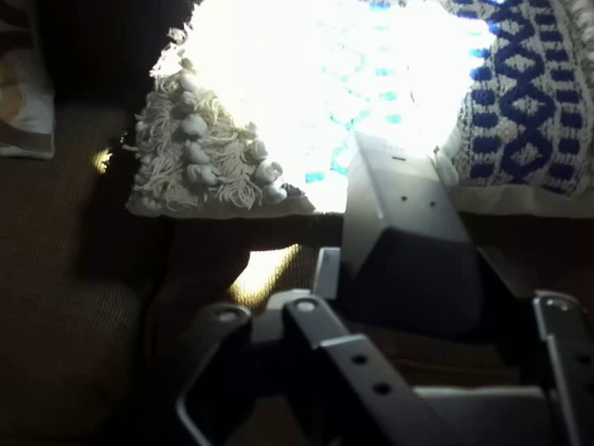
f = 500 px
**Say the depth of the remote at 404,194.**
Around 7.0 in.

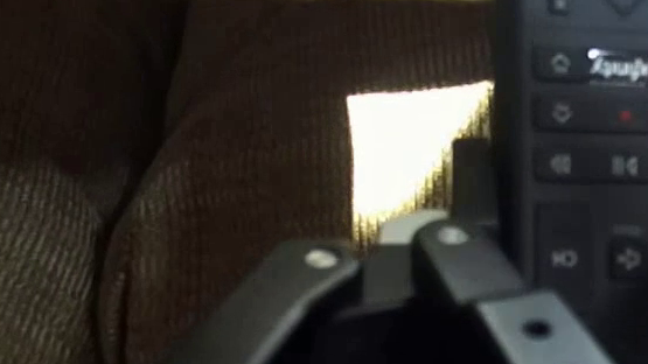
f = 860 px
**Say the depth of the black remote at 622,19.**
Around 6.0 in.

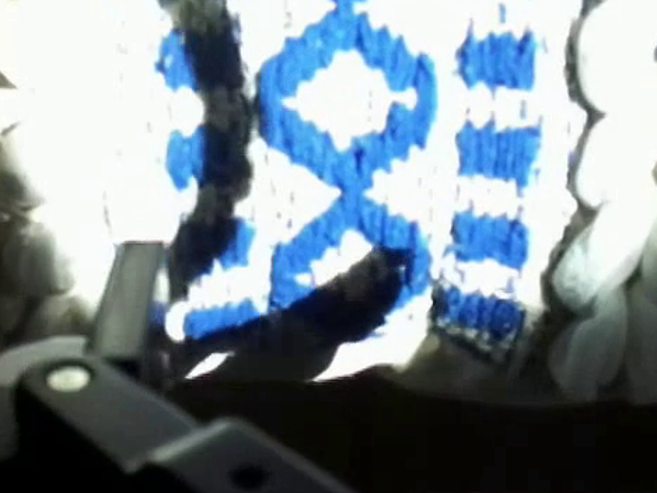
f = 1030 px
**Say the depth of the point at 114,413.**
Around 4.3 in.

